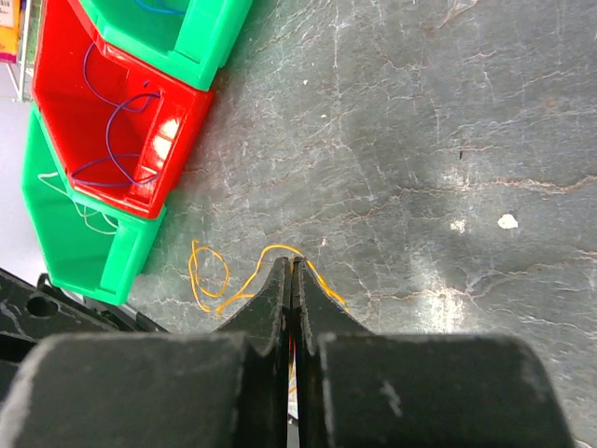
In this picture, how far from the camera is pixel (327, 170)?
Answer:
21.1 cm
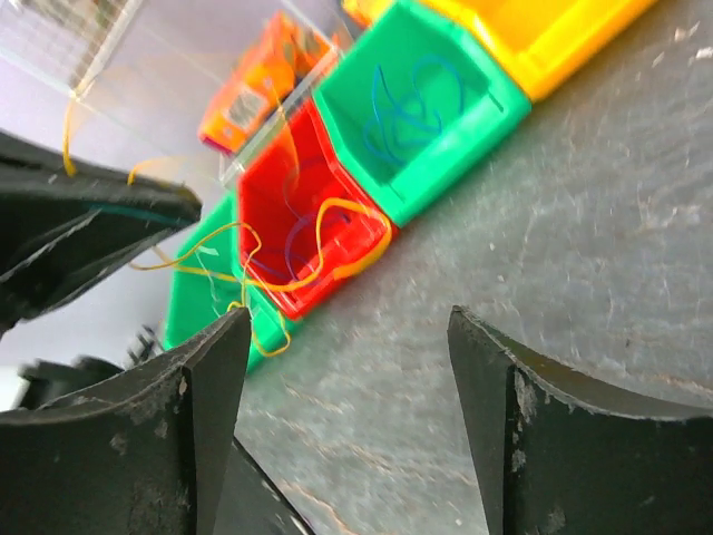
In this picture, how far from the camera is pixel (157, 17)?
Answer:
66.1 cm
